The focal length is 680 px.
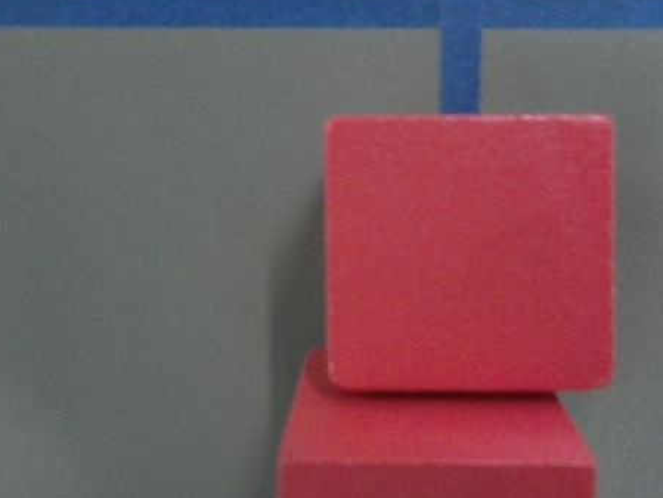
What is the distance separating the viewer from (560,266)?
12.1 centimetres

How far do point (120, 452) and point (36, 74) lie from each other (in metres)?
0.101

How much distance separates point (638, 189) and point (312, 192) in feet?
0.266

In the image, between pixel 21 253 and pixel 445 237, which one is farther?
pixel 21 253

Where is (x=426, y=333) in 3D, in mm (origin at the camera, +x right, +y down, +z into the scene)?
(17, 15, 124)

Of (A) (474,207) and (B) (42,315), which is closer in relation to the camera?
(A) (474,207)

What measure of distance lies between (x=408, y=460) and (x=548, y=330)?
3.5 cm

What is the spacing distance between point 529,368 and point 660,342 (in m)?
0.064

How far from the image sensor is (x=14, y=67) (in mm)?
178

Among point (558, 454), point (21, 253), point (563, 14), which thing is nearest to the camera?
point (558, 454)

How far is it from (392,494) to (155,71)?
0.119 m

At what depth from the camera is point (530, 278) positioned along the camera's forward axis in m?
0.121

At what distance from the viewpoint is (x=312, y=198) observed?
0.173 m

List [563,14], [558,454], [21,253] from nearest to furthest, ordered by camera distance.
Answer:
1. [558,454]
2. [563,14]
3. [21,253]

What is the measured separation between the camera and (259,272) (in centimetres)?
17.6

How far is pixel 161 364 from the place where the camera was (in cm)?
18.1

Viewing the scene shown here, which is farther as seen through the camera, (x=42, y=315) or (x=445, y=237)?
(x=42, y=315)

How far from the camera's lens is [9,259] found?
183mm

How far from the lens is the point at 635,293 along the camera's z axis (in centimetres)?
16.7

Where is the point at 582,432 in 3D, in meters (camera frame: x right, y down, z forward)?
(0.063, 0.046, 0.171)

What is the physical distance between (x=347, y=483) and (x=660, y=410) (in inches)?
3.89

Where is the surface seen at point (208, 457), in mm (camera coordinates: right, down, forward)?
(-32, 54, 182)

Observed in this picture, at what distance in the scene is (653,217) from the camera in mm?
165
